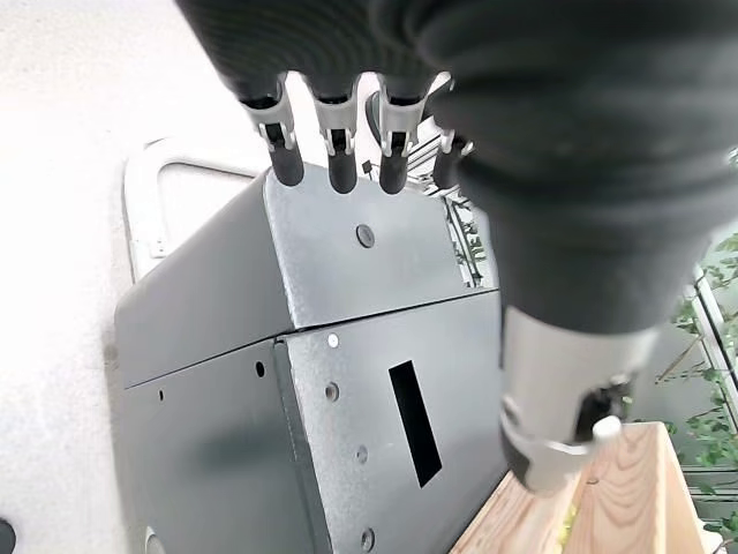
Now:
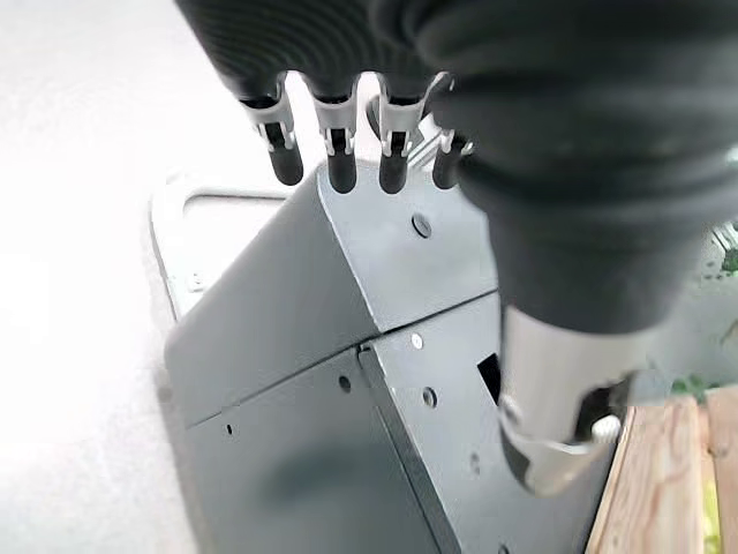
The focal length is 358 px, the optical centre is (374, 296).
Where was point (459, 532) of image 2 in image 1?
[330, 510]
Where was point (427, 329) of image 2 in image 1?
[345, 331]
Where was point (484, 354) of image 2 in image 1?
[400, 360]
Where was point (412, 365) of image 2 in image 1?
[322, 361]
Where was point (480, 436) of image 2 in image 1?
[376, 432]
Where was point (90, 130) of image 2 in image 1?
[76, 81]
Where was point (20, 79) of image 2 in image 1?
[14, 19]
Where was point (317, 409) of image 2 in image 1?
[235, 388]
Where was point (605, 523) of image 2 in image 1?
[478, 526]
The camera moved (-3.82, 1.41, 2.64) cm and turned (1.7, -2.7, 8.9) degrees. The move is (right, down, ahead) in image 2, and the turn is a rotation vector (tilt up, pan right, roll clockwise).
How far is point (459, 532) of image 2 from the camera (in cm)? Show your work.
Match in image 1: (330, 510)
Lens distortion: small
With the camera's turn undone = (330, 510) rotated by (-1.7, 2.7, -8.9) degrees = (381, 527)
Parallax in x = 381 - 459 = -78 px
Pixels from centre = 381 - 374 = 7 px
Depth = (focal length * move right - pixels from centre * move ahead) / parallax = (358 * (-3.82) - 7 * 2.64) / (-78) = (-1367.56 - 18.48) / (-78) = -1386.04 / (-78) = 17.8 cm
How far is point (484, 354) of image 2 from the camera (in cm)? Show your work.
Match in image 1: (400, 360)
Lens distortion: small
With the camera's turn undone = (400, 360) rotated by (-1.7, 2.7, -8.9) degrees = (428, 365)
Parallax in x = 428 - 484 = -56 px
Pixels from centre = 428 - 374 = 54 px
Depth = (focal length * move right - pixels from centre * move ahead) / parallax = (358 * (-3.82) - 54 * 2.64) / (-56) = (-1367.56 - 142.56) / (-56) = -1510.12 / (-56) = 27.0 cm
